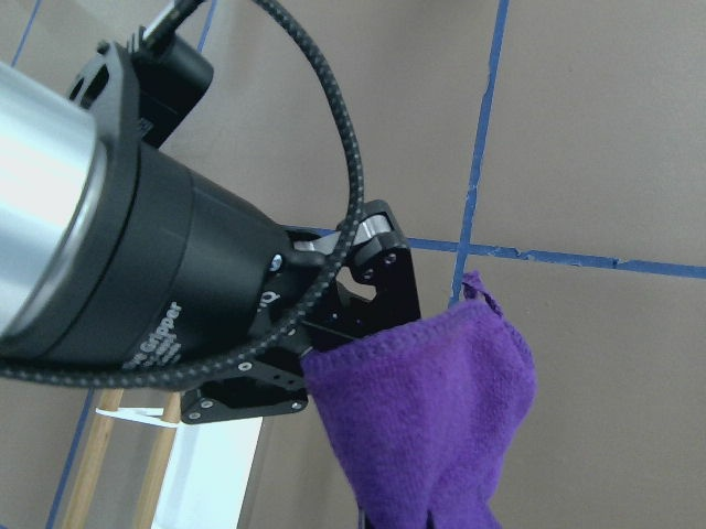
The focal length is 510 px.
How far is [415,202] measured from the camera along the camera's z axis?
514mm

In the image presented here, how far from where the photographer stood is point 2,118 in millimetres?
114

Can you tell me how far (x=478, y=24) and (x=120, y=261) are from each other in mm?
521

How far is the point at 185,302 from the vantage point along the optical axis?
0.145 metres

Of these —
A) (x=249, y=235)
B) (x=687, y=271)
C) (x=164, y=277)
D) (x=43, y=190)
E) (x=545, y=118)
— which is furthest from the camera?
(x=545, y=118)

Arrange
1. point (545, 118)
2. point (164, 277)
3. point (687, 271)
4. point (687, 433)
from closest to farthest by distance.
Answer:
point (164, 277)
point (687, 433)
point (687, 271)
point (545, 118)

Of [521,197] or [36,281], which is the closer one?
[36,281]

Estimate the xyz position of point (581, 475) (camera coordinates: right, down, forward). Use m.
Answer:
(0.178, 0.166, 0.398)

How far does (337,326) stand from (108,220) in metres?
0.094

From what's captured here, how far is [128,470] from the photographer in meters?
0.557

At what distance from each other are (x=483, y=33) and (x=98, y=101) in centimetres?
48.2

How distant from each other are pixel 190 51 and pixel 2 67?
0.272ft

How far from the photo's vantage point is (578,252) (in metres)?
0.443

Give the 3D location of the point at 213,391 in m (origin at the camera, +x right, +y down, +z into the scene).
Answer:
(-0.058, 0.053, 0.210)

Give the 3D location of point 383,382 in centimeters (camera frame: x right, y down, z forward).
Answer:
(0.8, 3.3, 14.1)

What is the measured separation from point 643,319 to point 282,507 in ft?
1.180

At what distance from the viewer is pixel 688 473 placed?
37.3cm

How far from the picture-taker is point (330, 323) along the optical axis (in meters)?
0.194

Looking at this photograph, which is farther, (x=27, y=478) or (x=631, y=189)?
(x=27, y=478)

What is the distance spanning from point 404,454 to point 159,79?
0.524 ft

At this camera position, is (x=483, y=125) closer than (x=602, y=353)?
No

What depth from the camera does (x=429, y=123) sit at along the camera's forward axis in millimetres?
532

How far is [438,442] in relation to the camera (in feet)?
0.484
